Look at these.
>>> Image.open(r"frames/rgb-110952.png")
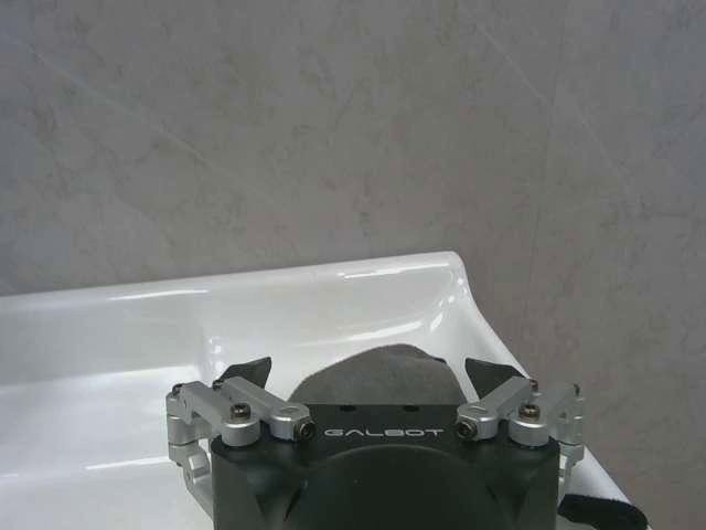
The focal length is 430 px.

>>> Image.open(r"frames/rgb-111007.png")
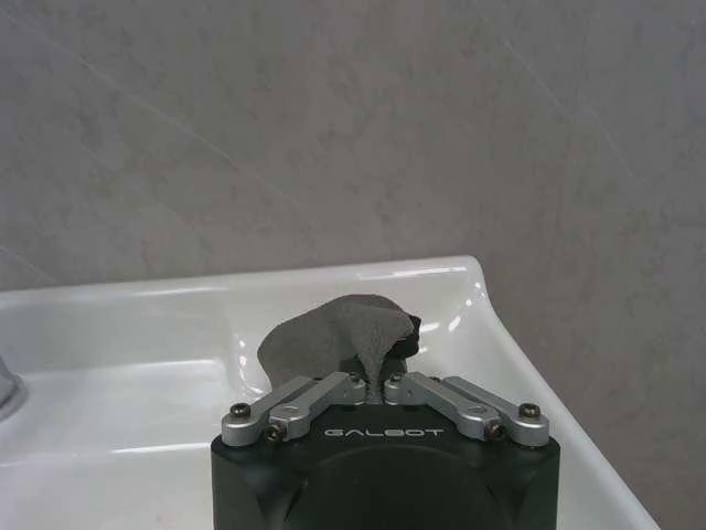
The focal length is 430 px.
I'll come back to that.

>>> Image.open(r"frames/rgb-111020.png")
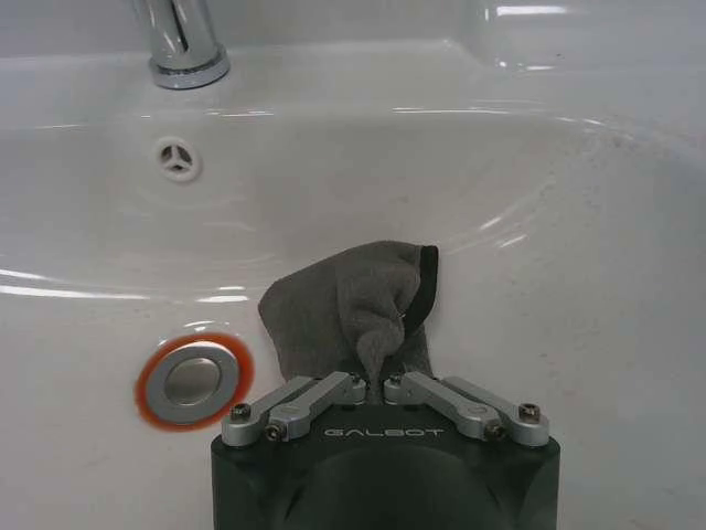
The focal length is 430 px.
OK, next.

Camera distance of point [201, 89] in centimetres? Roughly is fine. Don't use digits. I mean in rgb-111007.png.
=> Thirty-one centimetres
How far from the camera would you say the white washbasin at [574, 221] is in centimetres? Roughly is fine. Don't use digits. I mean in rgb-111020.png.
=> Twenty-three centimetres
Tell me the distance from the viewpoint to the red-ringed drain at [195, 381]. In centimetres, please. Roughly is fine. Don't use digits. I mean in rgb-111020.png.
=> Twenty-seven centimetres
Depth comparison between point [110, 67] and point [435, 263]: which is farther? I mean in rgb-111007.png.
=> Point [435, 263]
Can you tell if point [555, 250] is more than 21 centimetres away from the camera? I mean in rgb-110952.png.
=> Yep
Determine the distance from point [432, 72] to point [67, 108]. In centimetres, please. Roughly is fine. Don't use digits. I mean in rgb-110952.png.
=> Twenty-six centimetres
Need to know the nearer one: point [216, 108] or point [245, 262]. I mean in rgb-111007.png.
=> Point [216, 108]
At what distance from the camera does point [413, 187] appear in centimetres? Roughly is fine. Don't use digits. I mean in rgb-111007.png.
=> Thirty-six centimetres
